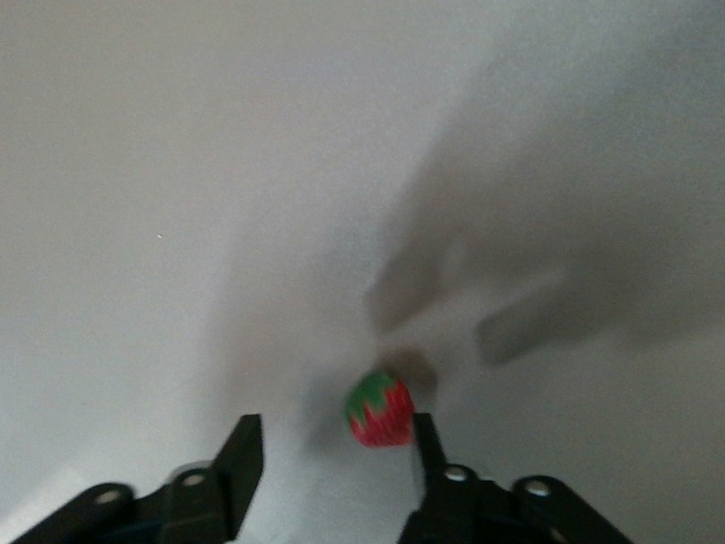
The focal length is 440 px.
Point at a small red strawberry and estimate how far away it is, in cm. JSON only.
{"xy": [378, 407], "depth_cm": 17.6}
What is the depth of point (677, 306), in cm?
13.9
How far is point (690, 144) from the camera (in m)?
0.12
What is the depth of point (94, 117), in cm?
19.7
